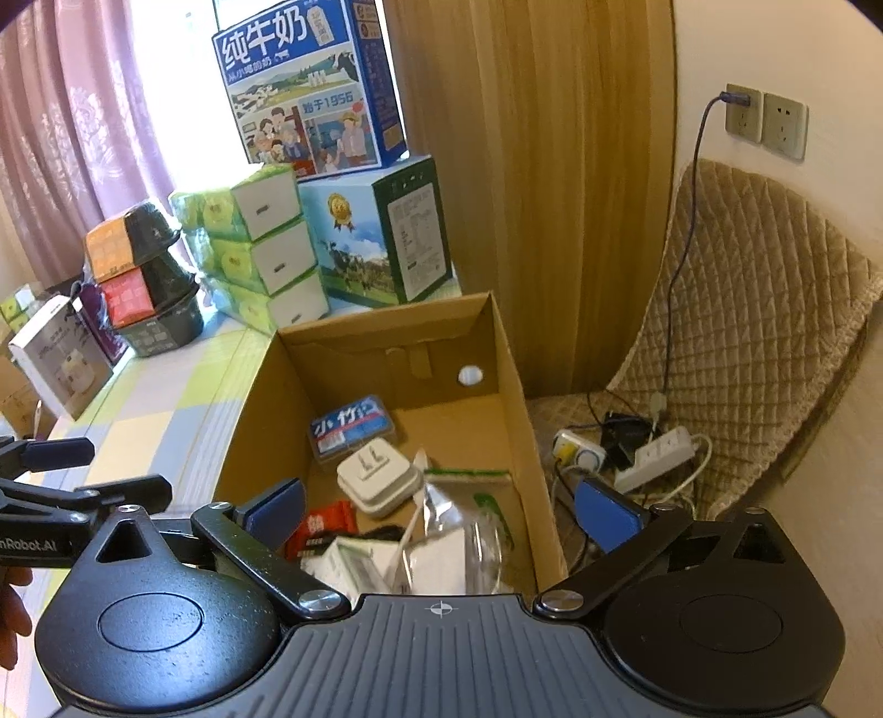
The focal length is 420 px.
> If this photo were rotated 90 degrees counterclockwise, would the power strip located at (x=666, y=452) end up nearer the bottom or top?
top
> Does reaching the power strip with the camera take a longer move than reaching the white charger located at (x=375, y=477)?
yes
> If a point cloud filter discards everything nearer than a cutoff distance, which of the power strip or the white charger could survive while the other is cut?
the power strip
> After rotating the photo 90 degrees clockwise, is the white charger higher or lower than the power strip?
higher
